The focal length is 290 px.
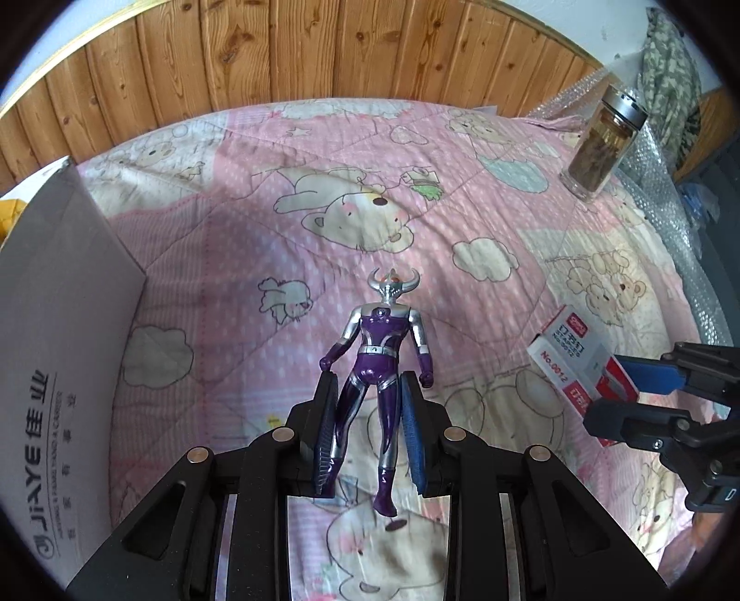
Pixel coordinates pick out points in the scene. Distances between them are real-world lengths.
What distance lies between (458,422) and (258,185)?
0.24m

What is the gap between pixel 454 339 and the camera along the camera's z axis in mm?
178

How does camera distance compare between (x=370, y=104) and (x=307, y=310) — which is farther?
(x=370, y=104)

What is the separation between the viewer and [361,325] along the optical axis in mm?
130

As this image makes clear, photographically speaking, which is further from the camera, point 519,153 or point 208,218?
point 519,153

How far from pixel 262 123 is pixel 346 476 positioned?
375mm

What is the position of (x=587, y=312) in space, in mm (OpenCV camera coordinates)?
(203, 6, 204)

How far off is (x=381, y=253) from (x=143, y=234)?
0.21 meters

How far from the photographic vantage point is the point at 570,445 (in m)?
0.15

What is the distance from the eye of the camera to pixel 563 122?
0.40m

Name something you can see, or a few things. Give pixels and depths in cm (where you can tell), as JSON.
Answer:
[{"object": "white cardboard box", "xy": [60, 324]}, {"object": "metal lid", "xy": [624, 107]}, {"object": "staple box", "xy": [574, 351], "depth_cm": 10.5}, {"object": "pink bear-print quilt", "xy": [323, 185], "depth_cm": 23.4}, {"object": "wooden headboard", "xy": [323, 51]}]

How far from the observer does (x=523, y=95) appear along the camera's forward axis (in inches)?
14.95

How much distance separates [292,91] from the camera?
0.32 m

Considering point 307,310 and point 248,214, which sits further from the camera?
point 248,214

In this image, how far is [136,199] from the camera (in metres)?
0.21

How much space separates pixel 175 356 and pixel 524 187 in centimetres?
38.1

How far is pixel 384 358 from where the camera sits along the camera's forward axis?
11.7 centimetres

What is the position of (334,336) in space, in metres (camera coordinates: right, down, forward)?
(-0.019, 0.018, 0.170)
